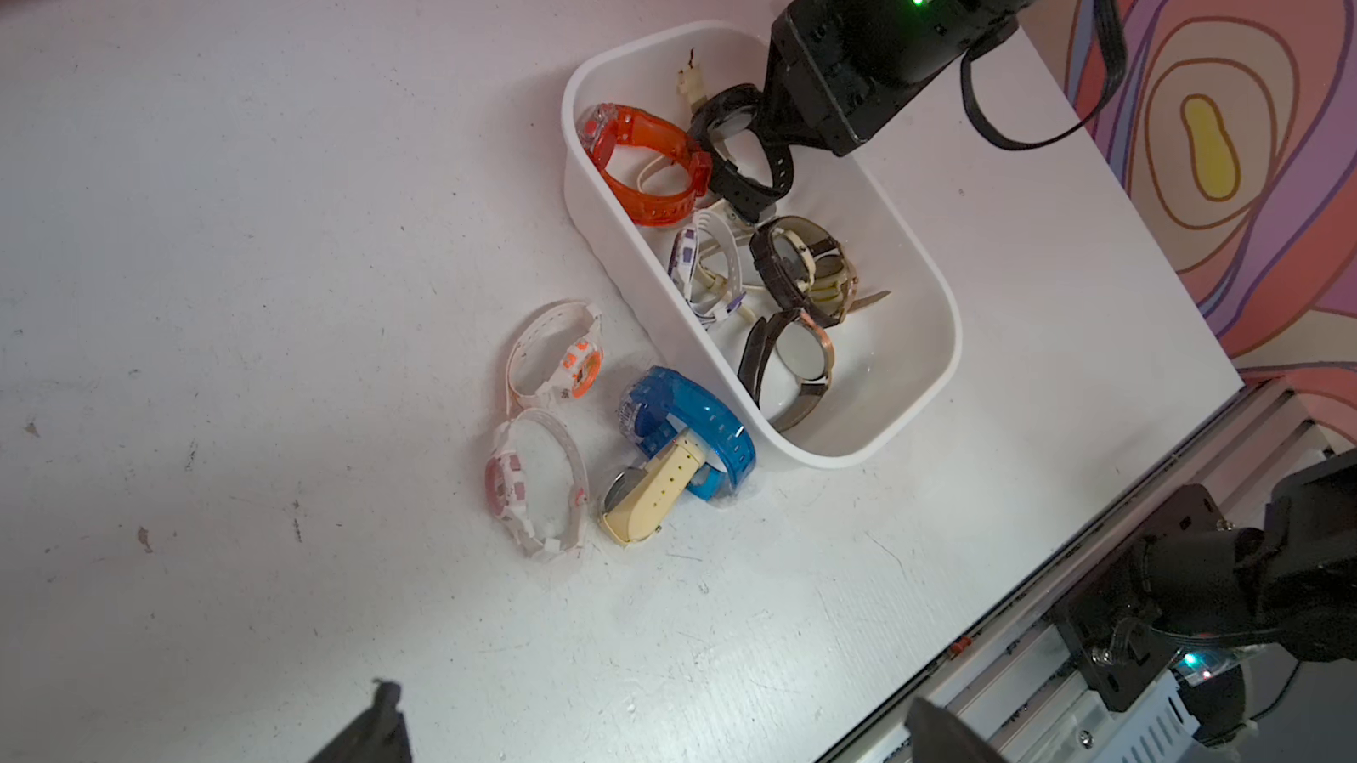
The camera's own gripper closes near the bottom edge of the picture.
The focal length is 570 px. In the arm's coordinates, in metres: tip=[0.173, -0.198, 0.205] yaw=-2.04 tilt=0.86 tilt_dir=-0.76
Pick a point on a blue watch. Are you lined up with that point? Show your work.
Blue watch: pixel (668, 407)
Going straight down, the gripper lands at: (521, 676)
Error right in the image ≈ 0.058 m
Error up in the image ≈ 0.116 m
Image right, in the arm's axes = (cos(yaw), sin(yaw)) = (cos(-2.04), sin(-2.04)) = (-0.452, -0.892)
Image up, in the arm's axes = (-sin(yaw), cos(yaw)) = (0.892, -0.452)
Move = error right × image right + error up × image up = 0.058 × (-0.452, -0.892) + 0.116 × (0.892, -0.452) = (0.077, -0.104) m
Goal = tip + move = (0.173, -0.198) + (0.077, -0.104) = (0.250, -0.302) m
Distance to move = √(0.077² + (-0.104)²) = 0.129 m
Lined up (within 0.02 m)? 0.129 ≥ 0.02, so no
